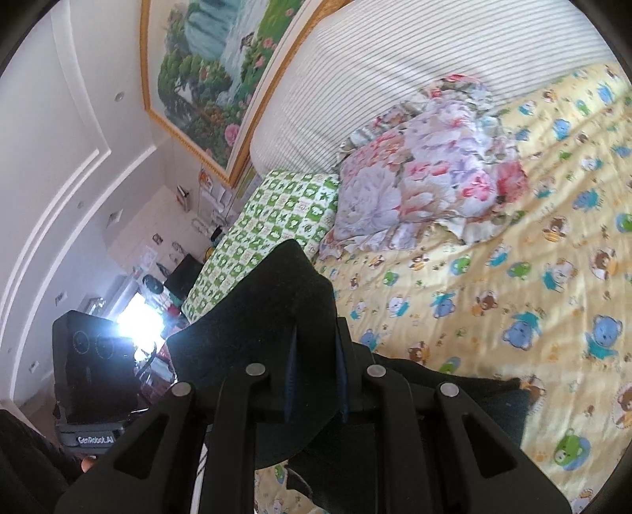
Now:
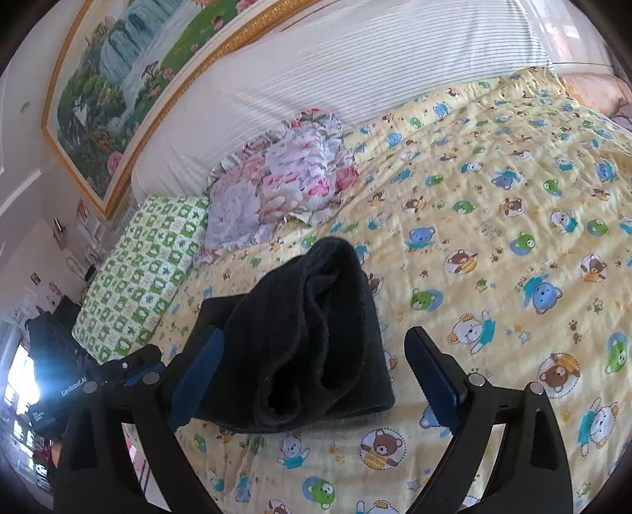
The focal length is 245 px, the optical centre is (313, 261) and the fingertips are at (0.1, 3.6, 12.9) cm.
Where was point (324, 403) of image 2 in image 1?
out of view
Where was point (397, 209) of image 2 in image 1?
[583, 263]
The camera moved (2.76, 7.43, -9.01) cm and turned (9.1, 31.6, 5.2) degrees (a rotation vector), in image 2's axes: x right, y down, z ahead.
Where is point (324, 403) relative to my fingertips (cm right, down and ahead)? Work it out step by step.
In image 1: out of view, so can't triangulate
Depth ≈ 12.0 cm
Right of the camera ≈ 0.6 cm
Down from the camera ≈ 8.0 cm
From the fingertips = (right, down, depth) - fingertips = (0.6, 8.0, 12.0) - (0.1, 3.6, 12.9) = (0.5, 4.4, -0.9) cm
Would closing now pinch that exact spot? no
